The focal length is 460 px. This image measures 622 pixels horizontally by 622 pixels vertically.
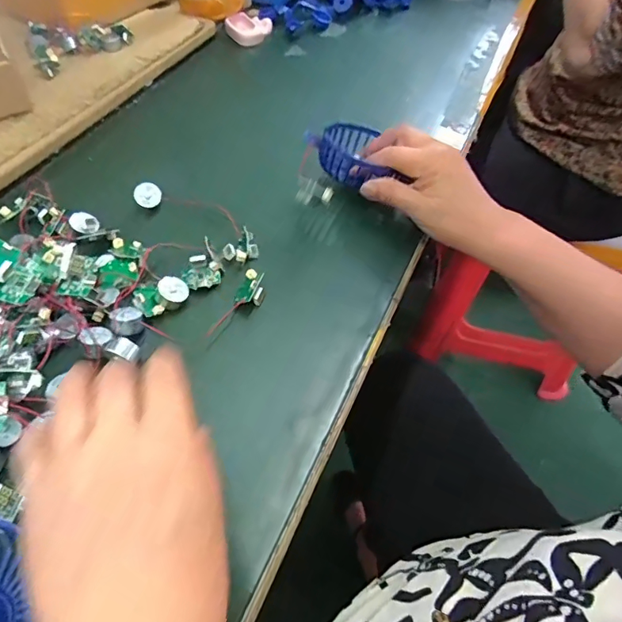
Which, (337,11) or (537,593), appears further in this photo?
(337,11)

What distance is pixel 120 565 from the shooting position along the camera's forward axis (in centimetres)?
17.4

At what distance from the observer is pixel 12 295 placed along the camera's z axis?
1.007 ft

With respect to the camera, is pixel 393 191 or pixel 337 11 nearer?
pixel 393 191

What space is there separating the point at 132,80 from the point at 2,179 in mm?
193

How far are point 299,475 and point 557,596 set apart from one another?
0.151 meters

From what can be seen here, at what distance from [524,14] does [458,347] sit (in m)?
0.642

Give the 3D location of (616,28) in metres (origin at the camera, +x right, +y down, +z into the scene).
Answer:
(0.313, -0.290, 0.478)

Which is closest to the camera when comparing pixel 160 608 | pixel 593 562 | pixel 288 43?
pixel 160 608

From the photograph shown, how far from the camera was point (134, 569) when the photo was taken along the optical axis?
0.573 ft

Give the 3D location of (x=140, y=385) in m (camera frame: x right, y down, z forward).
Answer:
(-0.080, 0.035, 0.215)

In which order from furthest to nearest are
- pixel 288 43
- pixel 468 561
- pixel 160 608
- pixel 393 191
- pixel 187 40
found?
pixel 288 43
pixel 187 40
pixel 393 191
pixel 468 561
pixel 160 608

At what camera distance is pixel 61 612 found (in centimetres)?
16.6

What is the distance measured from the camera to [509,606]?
0.893 feet

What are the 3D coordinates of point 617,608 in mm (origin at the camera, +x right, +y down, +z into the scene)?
(147, 142, 237)

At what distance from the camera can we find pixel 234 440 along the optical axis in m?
0.322

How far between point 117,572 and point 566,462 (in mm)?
1072

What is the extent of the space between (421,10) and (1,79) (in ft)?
1.902

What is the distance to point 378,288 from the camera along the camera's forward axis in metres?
0.388

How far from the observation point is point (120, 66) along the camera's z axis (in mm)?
519

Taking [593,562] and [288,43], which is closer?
[593,562]

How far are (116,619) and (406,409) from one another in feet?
1.641

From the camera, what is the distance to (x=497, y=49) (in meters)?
0.620
